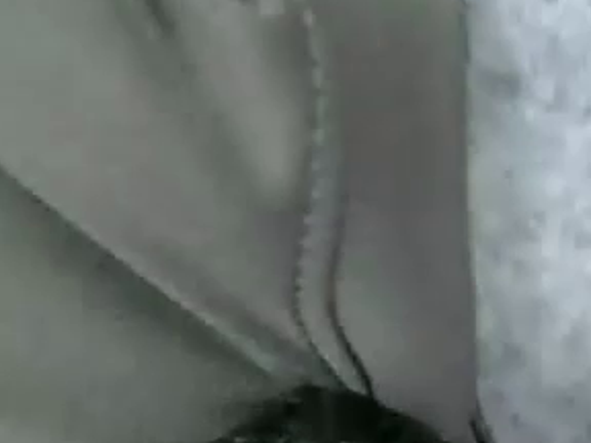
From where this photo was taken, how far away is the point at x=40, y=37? The depth is 10.5 centimetres.
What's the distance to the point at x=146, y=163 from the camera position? Around 10.9 centimetres.
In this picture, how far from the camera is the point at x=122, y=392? It's 12.2 centimetres away.
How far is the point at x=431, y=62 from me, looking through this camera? That's 10.5 centimetres.
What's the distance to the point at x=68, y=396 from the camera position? It's roughly 12.2 centimetres from the lens.
